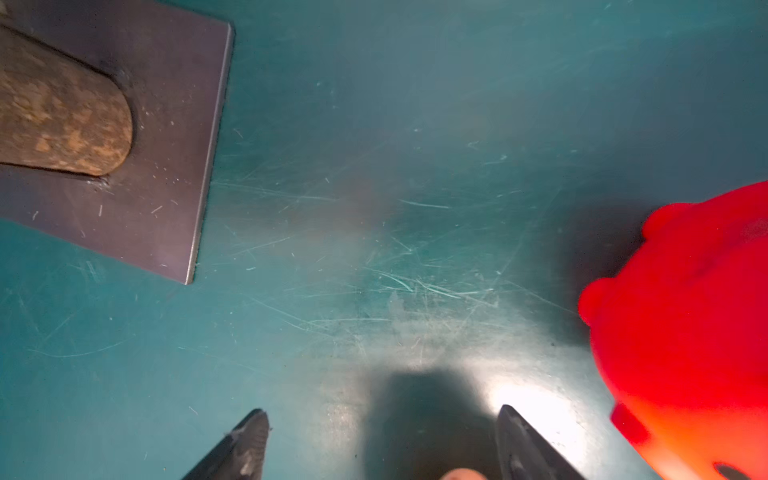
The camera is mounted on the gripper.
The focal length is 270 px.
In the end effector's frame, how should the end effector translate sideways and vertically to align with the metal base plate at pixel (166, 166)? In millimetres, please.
Go 132 millimetres to the left and 57 millimetres up.
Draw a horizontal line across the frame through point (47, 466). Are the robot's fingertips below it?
No.
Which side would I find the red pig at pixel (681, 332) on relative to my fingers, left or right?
Right, as far as I can tell.
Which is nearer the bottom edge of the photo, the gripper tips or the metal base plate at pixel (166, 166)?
The gripper tips are nearer the bottom of the photo than the metal base plate at pixel (166, 166).
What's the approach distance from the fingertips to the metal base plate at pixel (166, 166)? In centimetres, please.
Roughly 10.9 centimetres ahead of the tips.
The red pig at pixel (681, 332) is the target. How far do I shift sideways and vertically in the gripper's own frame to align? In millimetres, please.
To line the gripper up with the red pig at pixel (681, 332) in its own frame, it should move 103 millimetres to the right and 24 millimetres up.
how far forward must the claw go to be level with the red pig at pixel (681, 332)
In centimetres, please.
Around 0.8 centimetres to go.
